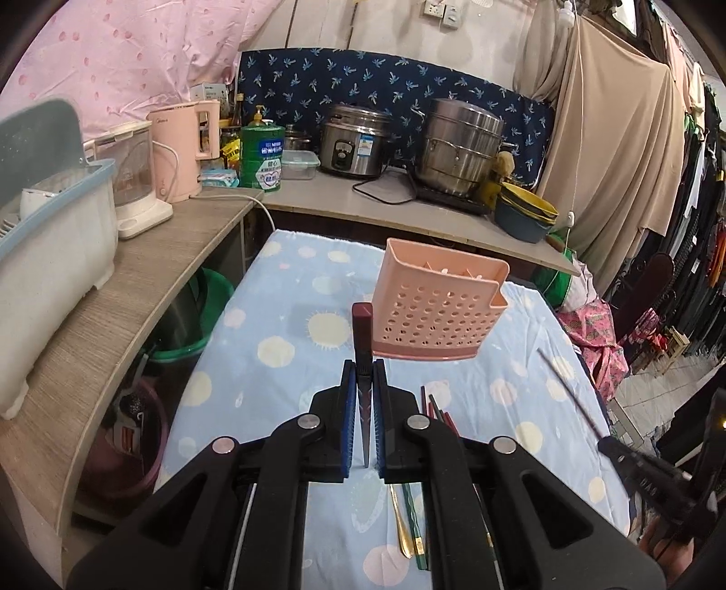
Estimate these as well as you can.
viewer distance to the surface at (280, 397) (inches) = 11.7
viewer distance to the surface at (536, 244) (inches) = 33.9
viewer distance to the surface at (281, 97) (inches) = 38.1
viewer distance to the surface at (158, 292) (inches) = 12.6
viewer distance to the surface at (487, 331) (inches) = 15.2
viewer distance to the surface at (274, 280) (inches) = 17.7
